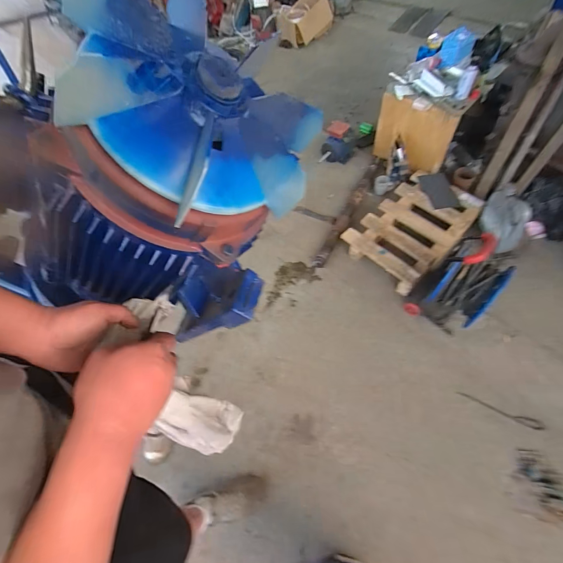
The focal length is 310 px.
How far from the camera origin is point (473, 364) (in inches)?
48.63

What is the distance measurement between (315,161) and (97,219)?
5.520ft

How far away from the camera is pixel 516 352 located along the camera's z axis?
1263mm

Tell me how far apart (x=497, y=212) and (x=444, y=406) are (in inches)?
36.64

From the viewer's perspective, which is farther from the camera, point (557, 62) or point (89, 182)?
point (557, 62)

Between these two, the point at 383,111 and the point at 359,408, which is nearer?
the point at 359,408

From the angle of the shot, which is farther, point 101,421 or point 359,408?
point 359,408

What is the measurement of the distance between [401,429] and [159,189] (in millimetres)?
1175

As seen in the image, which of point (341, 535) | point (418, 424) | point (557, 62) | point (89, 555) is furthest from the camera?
point (557, 62)

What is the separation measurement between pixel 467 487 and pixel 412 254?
90.1cm

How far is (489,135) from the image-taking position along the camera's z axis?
1657mm

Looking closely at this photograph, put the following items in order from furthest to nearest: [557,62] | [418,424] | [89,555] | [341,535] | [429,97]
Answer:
[429,97]
[557,62]
[418,424]
[341,535]
[89,555]

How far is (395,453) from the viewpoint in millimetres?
1070

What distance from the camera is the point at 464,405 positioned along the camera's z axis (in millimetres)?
1156

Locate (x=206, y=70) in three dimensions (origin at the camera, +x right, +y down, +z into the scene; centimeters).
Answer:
(-6.1, -17.2, 25.1)

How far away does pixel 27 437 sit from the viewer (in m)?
0.295

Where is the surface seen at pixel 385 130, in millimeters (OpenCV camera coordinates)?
(575, -839, 1702)

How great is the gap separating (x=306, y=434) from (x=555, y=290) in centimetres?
128.5

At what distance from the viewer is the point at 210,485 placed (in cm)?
104.8

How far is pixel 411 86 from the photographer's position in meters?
1.592

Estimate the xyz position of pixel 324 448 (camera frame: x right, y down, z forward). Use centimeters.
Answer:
(15.3, 59.5, 109.5)

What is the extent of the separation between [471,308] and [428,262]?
348 millimetres

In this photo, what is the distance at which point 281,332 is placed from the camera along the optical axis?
1324 mm
